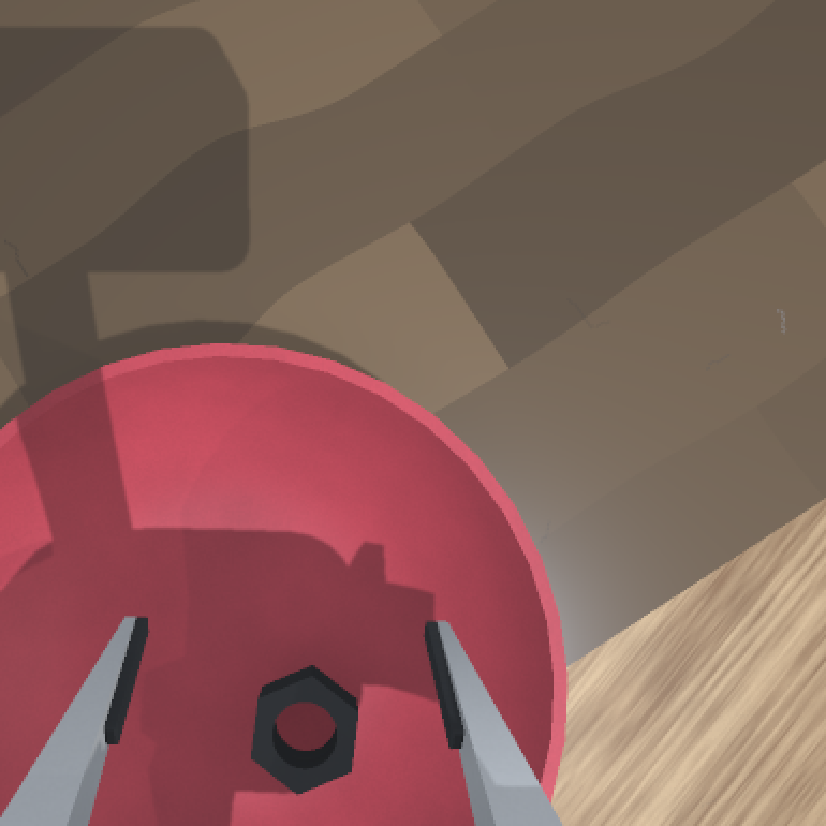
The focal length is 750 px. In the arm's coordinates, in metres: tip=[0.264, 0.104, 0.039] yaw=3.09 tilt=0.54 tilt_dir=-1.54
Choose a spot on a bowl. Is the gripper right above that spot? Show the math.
Bowl: pixel (241, 595)
Going straight down, the gripper lands at: (297, 593)
Offset right in the image ≈ -0.016 m
Offset up in the image ≈ -0.001 m
Image right, in the arm's axes = (cos(yaw), sin(yaw)) = (cos(3.09), sin(3.09)) = (-0.999, 0.052)
Image up, in the arm's axes = (-sin(yaw), cos(yaw)) = (-0.052, -0.999)
Move = offset right * image right + offset up * image up = -0.016 * (-0.999, 0.052) + (-0.001) * (-0.052, -0.999) = (0.016, 0.000) m
Target = tip + move = (0.264, 0.104) + (0.016, 0.000) = (0.280, 0.104) m
Distance to move = sqrt(0.016^2 + 0.000^2) = 0.016 m
Lined up (within 0.02 m)? 0.016 < 0.02, so yes
